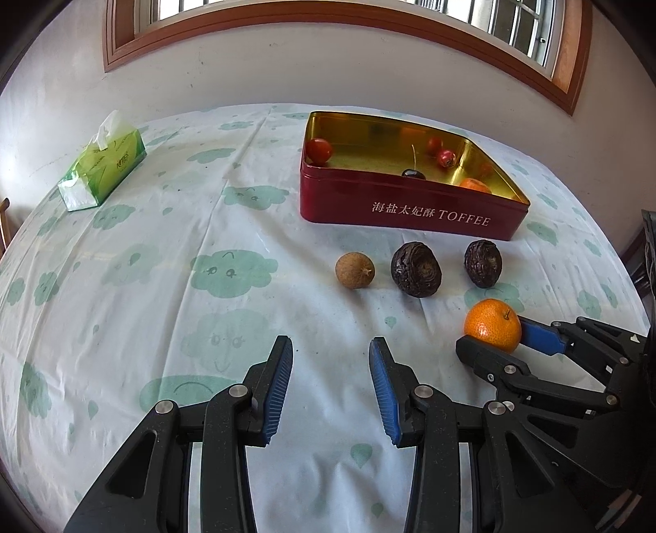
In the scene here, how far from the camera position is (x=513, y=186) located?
0.219m

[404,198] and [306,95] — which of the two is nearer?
[404,198]

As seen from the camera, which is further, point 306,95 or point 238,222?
point 306,95

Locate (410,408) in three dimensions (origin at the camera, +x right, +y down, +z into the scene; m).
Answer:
(0.026, 0.043, 0.072)

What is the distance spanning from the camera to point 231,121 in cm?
37.6

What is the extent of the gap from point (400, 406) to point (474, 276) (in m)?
0.142

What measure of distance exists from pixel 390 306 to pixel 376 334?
0.077ft

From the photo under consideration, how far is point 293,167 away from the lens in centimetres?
27.0

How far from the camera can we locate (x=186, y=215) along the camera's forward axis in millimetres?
206

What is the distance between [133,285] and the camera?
154 mm

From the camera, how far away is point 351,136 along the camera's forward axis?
310mm

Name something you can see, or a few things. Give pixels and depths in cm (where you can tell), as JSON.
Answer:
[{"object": "orange", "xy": [492, 330], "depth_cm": 12.6}, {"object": "green tissue box", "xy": [103, 168]}]

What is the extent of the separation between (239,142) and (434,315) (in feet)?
1.100

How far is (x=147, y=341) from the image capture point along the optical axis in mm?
130

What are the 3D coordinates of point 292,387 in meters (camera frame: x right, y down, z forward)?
(-0.021, 0.060, 0.127)

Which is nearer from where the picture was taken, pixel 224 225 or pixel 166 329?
pixel 166 329

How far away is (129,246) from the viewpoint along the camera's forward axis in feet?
0.582

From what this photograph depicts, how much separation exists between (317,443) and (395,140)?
0.360 metres
